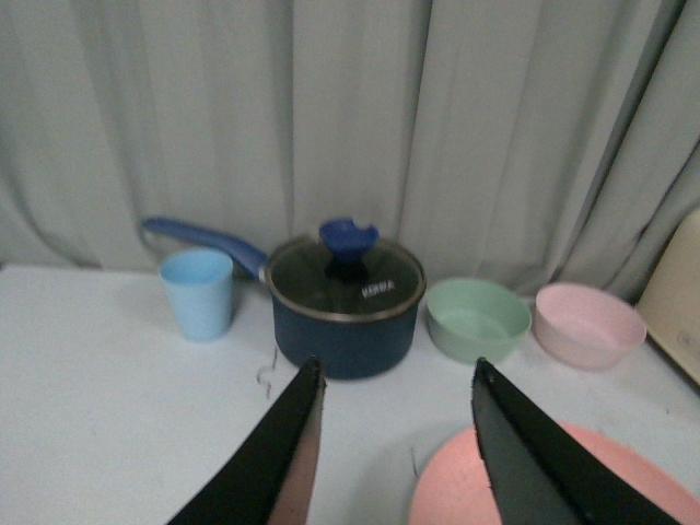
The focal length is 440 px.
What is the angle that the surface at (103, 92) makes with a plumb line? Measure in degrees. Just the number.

3

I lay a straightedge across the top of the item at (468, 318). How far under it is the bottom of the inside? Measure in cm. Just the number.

4.5

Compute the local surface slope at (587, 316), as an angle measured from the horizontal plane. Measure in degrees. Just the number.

56

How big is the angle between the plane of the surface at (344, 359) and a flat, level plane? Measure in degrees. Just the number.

81

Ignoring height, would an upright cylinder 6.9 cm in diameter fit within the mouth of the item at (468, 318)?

yes

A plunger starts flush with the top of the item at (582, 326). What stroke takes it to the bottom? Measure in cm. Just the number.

4.5

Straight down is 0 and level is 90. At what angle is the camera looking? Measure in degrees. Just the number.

60

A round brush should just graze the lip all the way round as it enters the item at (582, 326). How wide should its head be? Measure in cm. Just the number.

10.8

